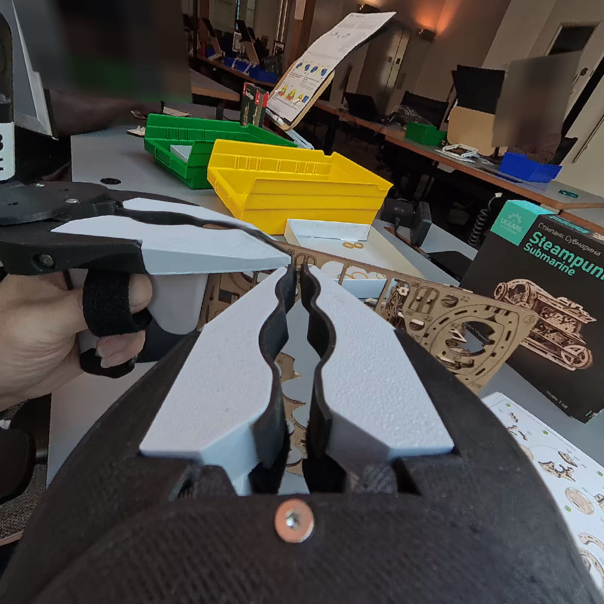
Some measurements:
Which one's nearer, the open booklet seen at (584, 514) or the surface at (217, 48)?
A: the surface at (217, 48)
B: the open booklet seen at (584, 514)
B
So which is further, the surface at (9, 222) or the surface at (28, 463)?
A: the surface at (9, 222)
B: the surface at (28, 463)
B
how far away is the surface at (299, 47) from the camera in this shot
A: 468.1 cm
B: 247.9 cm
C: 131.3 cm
A
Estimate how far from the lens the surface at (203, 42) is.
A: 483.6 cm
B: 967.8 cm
A
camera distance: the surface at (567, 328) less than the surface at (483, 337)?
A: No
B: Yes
A
